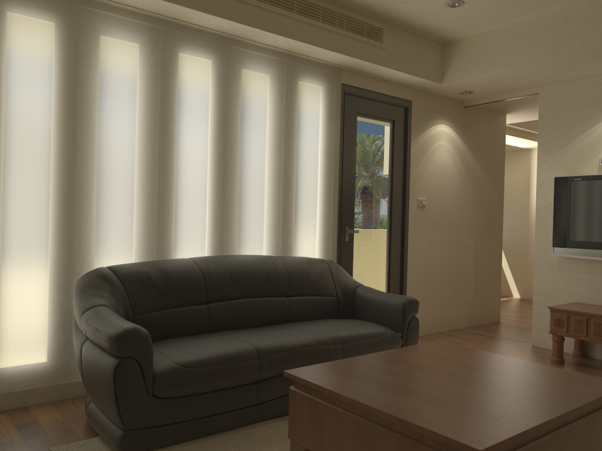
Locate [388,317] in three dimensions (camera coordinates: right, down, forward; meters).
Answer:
(0.66, 0.69, 3.91)

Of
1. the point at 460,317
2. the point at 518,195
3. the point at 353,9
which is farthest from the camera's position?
the point at 518,195

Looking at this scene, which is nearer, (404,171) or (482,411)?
(482,411)

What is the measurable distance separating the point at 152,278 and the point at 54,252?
0.63 metres

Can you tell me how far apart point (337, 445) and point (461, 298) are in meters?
4.20

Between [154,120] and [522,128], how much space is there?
5.71m

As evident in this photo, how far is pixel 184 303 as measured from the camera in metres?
3.37

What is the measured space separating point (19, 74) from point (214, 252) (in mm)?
1738

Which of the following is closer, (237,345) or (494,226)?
(237,345)

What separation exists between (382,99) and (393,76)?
0.26m

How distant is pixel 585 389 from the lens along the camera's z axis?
7.55ft

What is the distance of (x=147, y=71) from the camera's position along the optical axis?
11.9 feet

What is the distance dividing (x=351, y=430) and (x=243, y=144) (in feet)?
8.44

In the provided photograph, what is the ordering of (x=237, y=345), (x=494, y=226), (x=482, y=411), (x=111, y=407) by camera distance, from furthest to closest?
(x=494, y=226)
(x=237, y=345)
(x=111, y=407)
(x=482, y=411)

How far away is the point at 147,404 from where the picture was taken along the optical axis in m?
2.60

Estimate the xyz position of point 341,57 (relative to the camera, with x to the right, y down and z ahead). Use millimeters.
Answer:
(344, -1438, 4452)

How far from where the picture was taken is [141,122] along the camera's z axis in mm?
3606

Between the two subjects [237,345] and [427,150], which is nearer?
[237,345]

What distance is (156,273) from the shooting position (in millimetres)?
3336

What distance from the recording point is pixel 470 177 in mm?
6088

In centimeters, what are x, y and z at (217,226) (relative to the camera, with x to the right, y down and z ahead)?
(-64, 1, 400)

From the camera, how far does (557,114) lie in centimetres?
510

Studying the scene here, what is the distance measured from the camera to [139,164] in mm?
3604
